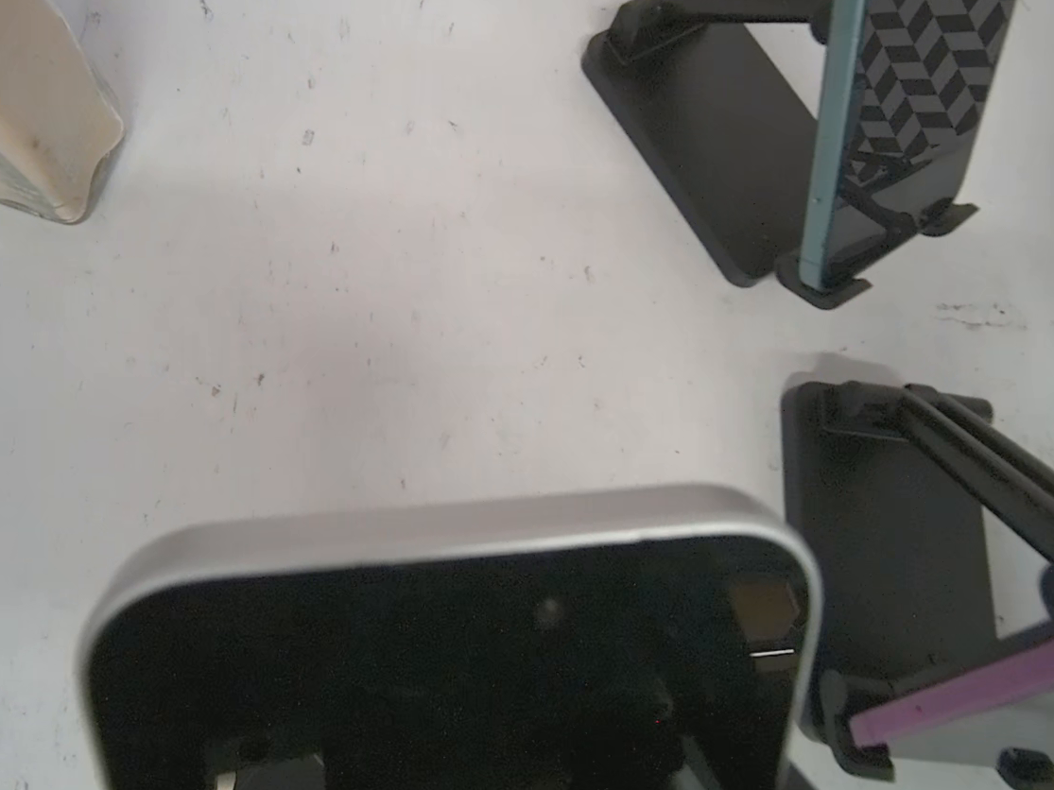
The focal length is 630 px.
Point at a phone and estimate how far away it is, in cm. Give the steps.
Pixel: (365, 652)
Opposite edges: (84, 705), (804, 692)
Size in the image = sqrt((804 - 84)^2 + (705 - 692)^2) = 720 px
Physical size ≈ 7.4 cm
Depth = focal length * physical size / size in the image = 630 * 7.4 / 720 = 6.5 cm
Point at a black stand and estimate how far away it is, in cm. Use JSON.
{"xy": [920, 487], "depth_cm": 23.5}
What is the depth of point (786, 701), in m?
0.071
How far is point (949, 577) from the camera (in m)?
0.227
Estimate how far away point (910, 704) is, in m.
0.170
